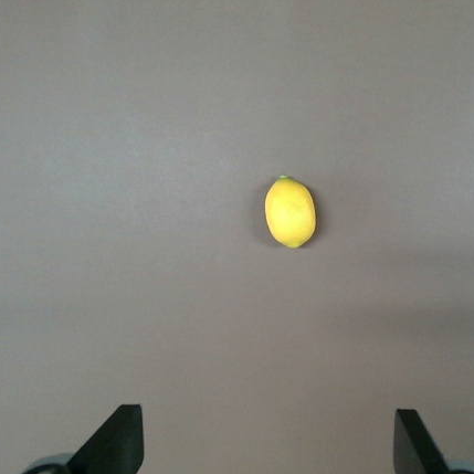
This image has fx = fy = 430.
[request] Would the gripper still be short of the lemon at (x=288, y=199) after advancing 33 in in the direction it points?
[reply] No.
